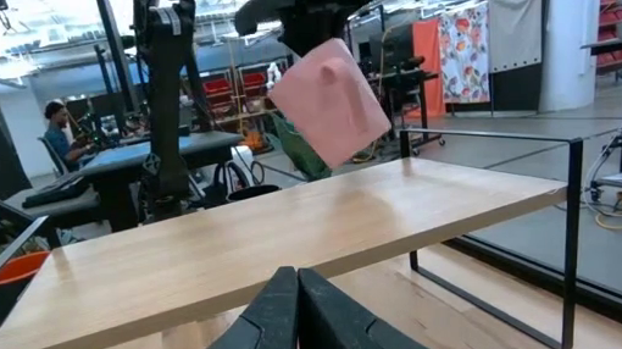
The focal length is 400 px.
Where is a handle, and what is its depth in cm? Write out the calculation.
Position in the image: (334, 70)
Edges: (326, 61), (365, 116)
Size in the image = √((365 − 326)² + (116 − 61)²) = 67 px
Physical size ≈ 6.3 cm
Distance from the camera = focal length × physical size ÷ size in the image = 400 × 6.3 ÷ 67 = 37.6 cm
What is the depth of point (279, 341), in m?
0.067
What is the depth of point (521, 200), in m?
0.296
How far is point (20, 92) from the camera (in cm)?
319.9
